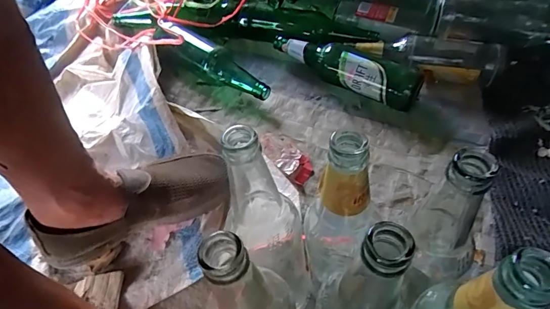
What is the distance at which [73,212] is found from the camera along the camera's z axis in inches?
17.32

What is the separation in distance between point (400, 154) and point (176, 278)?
0.361m

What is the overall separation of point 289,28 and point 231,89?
0.617 ft

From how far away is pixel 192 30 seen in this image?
75.2cm

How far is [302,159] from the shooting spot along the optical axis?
0.565m

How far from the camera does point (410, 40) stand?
25.86 inches

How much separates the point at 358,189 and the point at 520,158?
421 mm

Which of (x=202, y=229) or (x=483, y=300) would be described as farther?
(x=202, y=229)

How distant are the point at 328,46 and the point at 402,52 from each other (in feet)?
0.436

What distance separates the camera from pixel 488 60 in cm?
66.6

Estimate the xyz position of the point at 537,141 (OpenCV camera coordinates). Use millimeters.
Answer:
(397, -19, 578)

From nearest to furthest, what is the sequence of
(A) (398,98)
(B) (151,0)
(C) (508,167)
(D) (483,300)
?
1. (D) (483,300)
2. (C) (508,167)
3. (A) (398,98)
4. (B) (151,0)

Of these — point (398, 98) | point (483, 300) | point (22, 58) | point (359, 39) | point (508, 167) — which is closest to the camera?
point (483, 300)

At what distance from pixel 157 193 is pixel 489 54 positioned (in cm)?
58.6

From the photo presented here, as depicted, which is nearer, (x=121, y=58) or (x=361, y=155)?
(x=361, y=155)

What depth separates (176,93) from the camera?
697mm

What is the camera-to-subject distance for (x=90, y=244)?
477 millimetres

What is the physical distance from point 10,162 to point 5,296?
0.160 metres

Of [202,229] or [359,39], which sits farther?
[359,39]

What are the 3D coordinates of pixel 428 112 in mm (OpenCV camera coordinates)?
(256, -70, 637)

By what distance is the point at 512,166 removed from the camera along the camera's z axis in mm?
553

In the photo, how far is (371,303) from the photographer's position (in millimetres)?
268

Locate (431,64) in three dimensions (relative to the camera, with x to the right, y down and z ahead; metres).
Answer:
(0.269, -0.155, 0.656)
